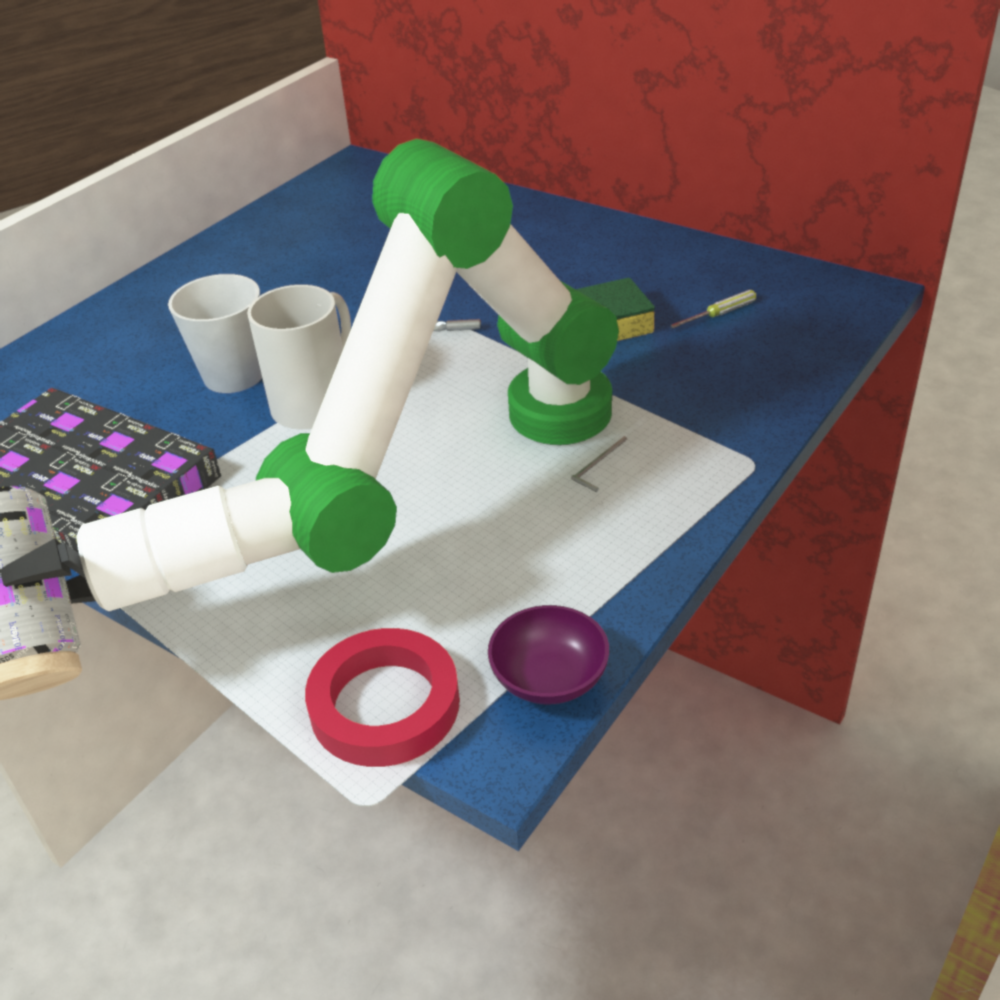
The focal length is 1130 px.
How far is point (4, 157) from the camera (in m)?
3.251
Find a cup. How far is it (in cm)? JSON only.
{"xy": [221, 337], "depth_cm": 112.8}
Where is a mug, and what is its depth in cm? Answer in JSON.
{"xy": [298, 350], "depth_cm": 106.4}
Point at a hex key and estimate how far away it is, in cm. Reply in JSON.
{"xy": [594, 463], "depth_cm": 105.1}
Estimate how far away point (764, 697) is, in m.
1.810
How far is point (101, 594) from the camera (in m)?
0.818
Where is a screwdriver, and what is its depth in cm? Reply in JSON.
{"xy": [722, 307], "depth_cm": 123.2}
